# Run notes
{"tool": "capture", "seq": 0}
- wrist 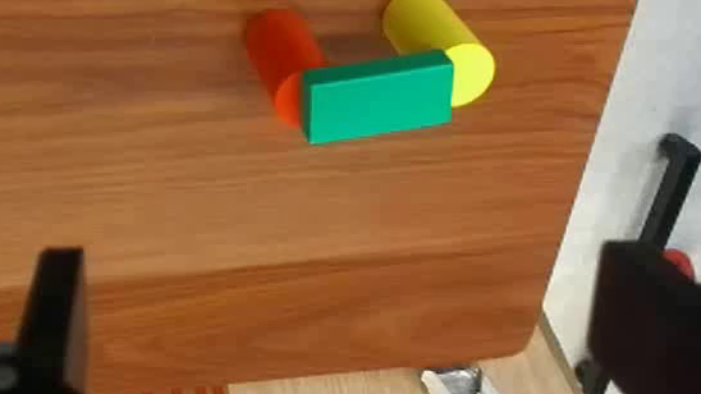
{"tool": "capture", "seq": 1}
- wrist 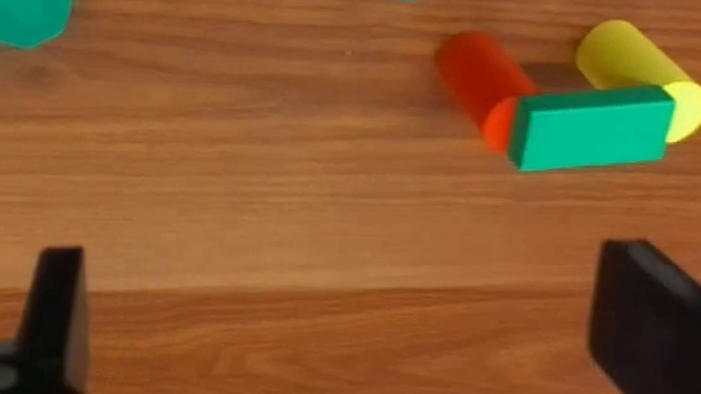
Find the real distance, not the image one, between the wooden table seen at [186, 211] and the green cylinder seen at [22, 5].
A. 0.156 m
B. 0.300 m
A
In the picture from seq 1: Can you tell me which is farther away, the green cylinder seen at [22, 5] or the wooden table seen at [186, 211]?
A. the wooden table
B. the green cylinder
A
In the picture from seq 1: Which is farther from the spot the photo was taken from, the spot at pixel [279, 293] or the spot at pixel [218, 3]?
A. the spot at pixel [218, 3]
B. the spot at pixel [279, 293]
B
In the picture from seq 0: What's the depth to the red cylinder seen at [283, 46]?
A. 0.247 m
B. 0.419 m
B
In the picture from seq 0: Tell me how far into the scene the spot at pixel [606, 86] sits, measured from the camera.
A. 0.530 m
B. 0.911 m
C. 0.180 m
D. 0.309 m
A
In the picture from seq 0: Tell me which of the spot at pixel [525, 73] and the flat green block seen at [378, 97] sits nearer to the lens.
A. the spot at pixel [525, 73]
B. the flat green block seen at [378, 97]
B
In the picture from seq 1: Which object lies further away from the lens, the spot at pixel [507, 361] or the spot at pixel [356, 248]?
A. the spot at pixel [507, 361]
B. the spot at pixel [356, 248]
A
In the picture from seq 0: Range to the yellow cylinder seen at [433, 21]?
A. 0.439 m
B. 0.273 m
A
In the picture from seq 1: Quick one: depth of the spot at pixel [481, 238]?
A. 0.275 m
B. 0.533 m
B
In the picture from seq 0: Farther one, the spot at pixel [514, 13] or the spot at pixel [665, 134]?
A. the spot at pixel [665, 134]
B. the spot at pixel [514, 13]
A
